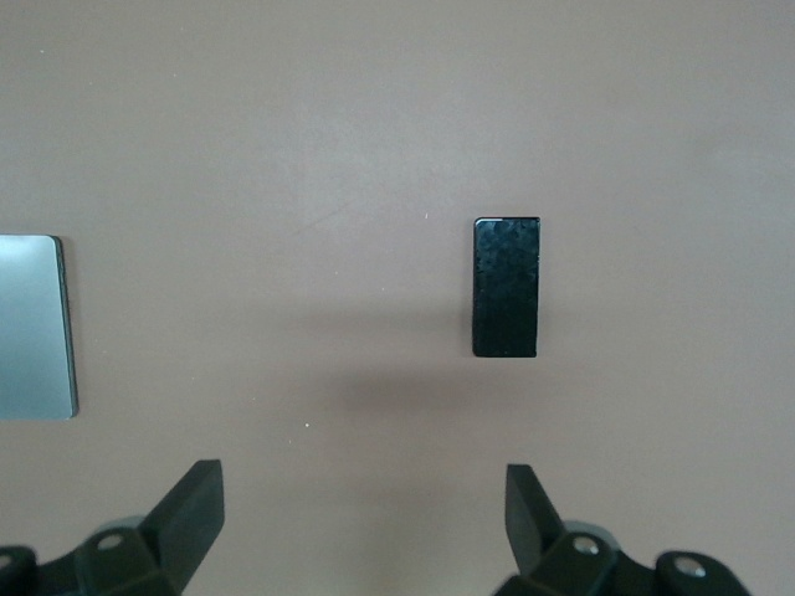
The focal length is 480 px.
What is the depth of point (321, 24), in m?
0.50
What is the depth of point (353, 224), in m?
0.53
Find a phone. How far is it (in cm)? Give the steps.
Position in the image: (506, 241)
Edges: (505, 357), (507, 218)
Size in the image = √((507 - 505)² + (357 - 218)²) = 139 px
True size ≈ 15.4 cm
Depth = focal length × true size / size in the image = 480 × 15.4 / 139 = 53.2 cm
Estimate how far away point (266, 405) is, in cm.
55.7
